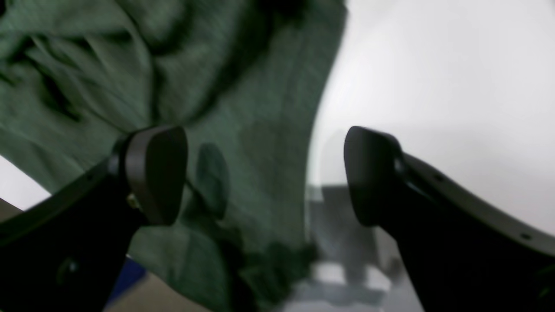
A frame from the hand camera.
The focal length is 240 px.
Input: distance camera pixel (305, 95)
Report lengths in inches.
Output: 6.7 inches
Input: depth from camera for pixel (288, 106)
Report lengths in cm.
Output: 17.0 centimeters
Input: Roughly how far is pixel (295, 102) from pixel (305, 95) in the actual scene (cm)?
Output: 0.9 centimeters
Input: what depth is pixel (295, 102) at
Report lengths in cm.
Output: 17.0 centimeters
